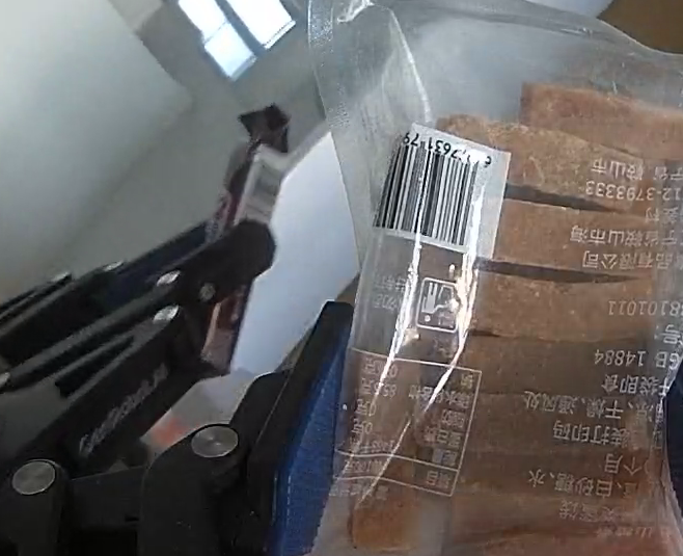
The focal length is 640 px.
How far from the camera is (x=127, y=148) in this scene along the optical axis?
215.1cm

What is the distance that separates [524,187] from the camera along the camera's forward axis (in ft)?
0.314

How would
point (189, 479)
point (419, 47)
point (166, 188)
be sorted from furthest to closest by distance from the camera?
point (166, 188) > point (419, 47) > point (189, 479)

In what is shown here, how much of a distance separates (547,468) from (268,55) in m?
2.213

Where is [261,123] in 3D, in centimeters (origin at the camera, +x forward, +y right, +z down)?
(20.0, -2.6, -4.8)

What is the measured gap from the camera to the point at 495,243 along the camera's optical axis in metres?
0.096

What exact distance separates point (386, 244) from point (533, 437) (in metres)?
0.038

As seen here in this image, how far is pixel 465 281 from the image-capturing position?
0.321ft

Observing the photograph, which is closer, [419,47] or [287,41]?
[419,47]

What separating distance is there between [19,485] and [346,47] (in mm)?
94

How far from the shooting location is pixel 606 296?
90 millimetres

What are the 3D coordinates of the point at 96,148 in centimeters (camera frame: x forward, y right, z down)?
(209.4, -86.9, -40.4)

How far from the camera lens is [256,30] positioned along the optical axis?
2.293m

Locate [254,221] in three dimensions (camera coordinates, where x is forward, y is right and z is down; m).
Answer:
(0.184, -0.025, -0.015)

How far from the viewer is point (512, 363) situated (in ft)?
0.315

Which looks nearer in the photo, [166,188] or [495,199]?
[495,199]

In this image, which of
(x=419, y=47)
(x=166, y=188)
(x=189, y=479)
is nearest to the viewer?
(x=189, y=479)

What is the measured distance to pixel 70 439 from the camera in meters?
0.146

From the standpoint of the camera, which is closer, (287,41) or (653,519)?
(653,519)

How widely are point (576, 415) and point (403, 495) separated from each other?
3.0 cm

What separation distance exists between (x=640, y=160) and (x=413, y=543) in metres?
0.072

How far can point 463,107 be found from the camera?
0.103 m
